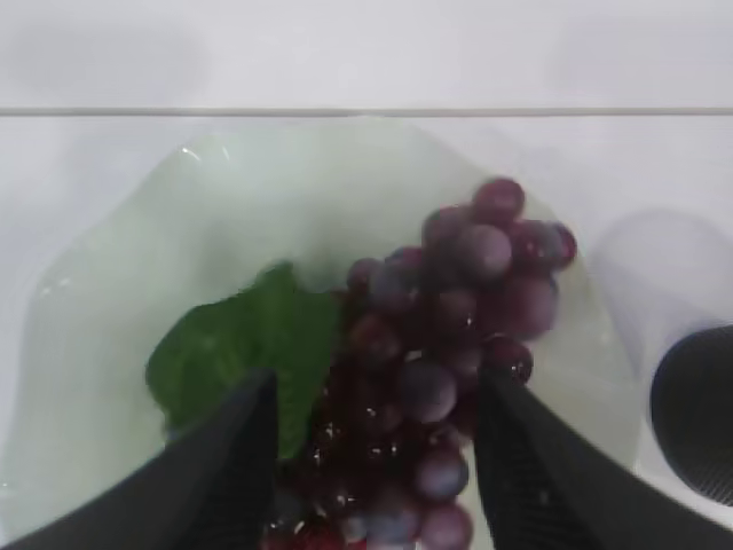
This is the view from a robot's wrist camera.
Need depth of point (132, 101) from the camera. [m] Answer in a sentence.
Point (132, 101) is at a depth of 0.276 m.

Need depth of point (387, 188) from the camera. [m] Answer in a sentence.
Point (387, 188) is at a depth of 0.245 m.

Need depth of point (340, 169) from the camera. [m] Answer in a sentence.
Point (340, 169) is at a depth of 0.234 m.

